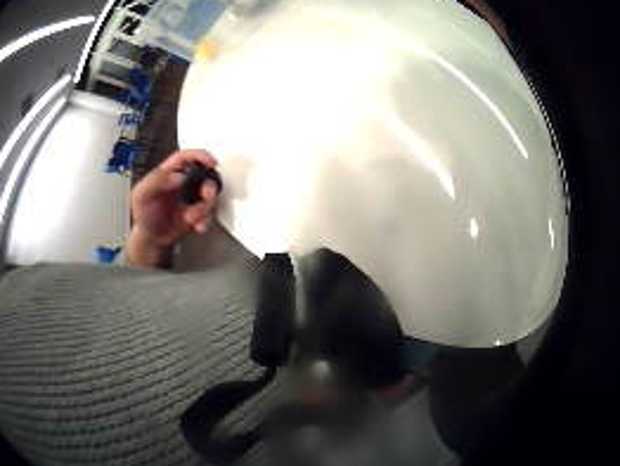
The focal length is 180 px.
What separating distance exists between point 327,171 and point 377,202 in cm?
4.6

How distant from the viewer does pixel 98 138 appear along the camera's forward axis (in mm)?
2068

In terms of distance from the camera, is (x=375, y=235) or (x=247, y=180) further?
(x=247, y=180)

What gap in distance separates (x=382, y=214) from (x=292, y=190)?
7.7 cm

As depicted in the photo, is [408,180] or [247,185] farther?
[247,185]

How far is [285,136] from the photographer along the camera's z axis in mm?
164

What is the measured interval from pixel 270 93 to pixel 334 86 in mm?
79

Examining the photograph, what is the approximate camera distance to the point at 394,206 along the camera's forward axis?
125mm

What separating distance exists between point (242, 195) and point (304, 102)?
11.6cm

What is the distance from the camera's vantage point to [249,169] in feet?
0.598

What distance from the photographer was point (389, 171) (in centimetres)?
12.7

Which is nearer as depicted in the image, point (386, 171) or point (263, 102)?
point (386, 171)

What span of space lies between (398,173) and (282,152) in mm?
104

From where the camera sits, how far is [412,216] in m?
0.119

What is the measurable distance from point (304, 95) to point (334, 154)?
0.256 ft

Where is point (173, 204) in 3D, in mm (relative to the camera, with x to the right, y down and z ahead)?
(-168, -35, 185)

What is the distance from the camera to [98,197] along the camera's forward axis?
214.4 cm

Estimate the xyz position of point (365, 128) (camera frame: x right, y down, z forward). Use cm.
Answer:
(4.8, -8.1, 13.5)

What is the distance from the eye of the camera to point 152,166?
2.163 m

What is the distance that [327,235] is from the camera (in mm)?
143

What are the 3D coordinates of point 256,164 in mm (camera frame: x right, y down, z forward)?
(-53, -73, 179)
